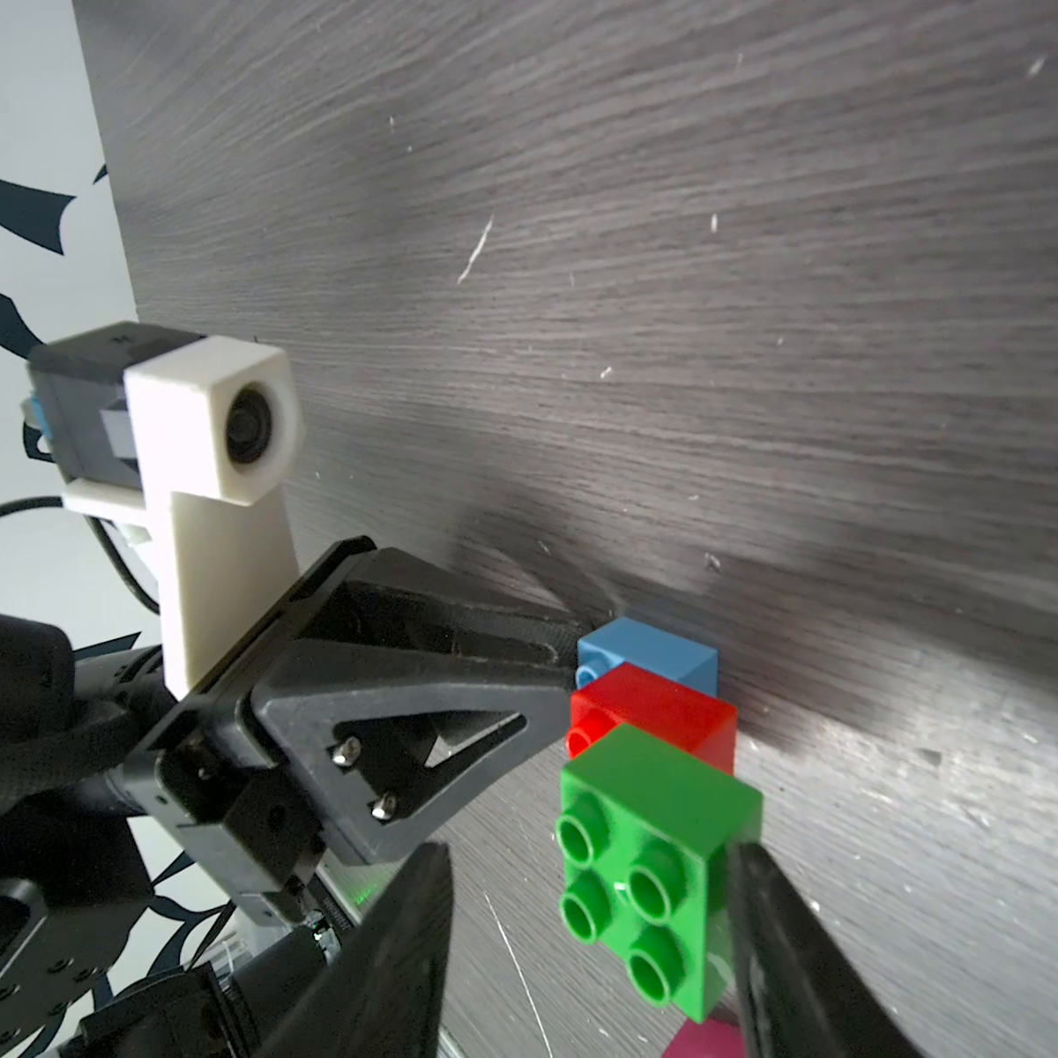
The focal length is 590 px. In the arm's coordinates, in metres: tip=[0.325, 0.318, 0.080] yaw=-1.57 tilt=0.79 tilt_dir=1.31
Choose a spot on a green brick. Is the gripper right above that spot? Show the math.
Green brick: at (652, 821)
Where the gripper would land: (643, 844)
Offset right in the picture ≈ 0.002 m
Offset up in the picture ≈ 0.005 m
Picture right, in the arm's axes = (cos(yaw), sin(yaw)) = (cos(-1.57), sin(-1.57)) = (0.001, -1.000)
Picture up, in the arm's axes = (-sin(yaw), cos(yaw)) = (1.000, 0.001)
Move = offset right · picture right + offset up · picture up = 0.002 · (0.001, -1.000) + 0.005 · (1.000, 0.001) = (0.005, -0.002) m
Target = tip + move = (0.325, 0.318) + (0.005, -0.002) = (0.330, 0.316) m
Distance to move = √(0.005² + (-0.002)²) = 0.005 m
Lined up (within 0.02 m)? 0.005 < 0.02, so yes
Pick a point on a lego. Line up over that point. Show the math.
Lego: at (599, 711)
Where the gripper would land: (643, 844)
Offset right in the picture ≈ -0.029 m
Offset up in the picture ≈ 0.004 m
Picture right, in the arm's axes = (cos(yaw), sin(yaw)) = (cos(-1.57), sin(-1.57)) = (0.001, -1.000)
Picture up, in the arm's axes = (-sin(yaw), cos(yaw)) = (1.000, 0.001)
Move = offset right · picture right + offset up · picture up = -0.029 · (0.001, -1.000) + 0.004 · (1.000, 0.001) = (0.004, 0.029) m
Target = tip + move = (0.325, 0.318) + (0.004, 0.029) = (0.329, 0.347) m
Distance to move = √(0.004² + 0.029²) = 0.029 m
Lined up already (within 0.02 m)? 0.029 ≥ 0.02, so no
